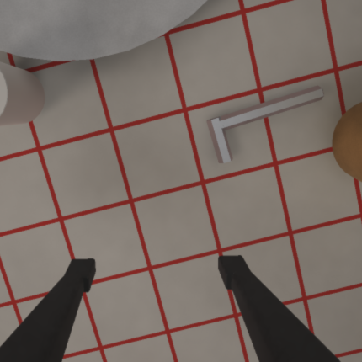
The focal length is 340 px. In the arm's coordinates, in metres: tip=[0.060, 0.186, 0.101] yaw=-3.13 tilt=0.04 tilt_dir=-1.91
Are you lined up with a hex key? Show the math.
Hex key: pixel (256, 114)
Spot straight below the gripper: (153, 212)
Offset right in the picture: about 0.068 m
Offset up in the picture: about 0.066 m
Picture right, in the arm's axes = (cos(yaw), sin(yaw)) = (cos(-3.13), sin(-3.13)) = (-1.000, -0.012)
Picture up, in the arm's axes = (-sin(yaw), cos(yaw)) = (0.012, -1.000)
Move = offset right * picture right + offset up * picture up = 0.068 * (-1.000, -0.012) + 0.066 * (0.012, -1.000) = (-0.067, -0.067) m
Target = tip + move = (0.060, 0.186) + (-0.067, -0.067) = (-0.007, 0.119) m
Length of the move = sqrt((-0.067)^2 + (-0.067)^2) = 0.095 m
Lined up (within 0.02 m)? 0.095 >= 0.02, so no
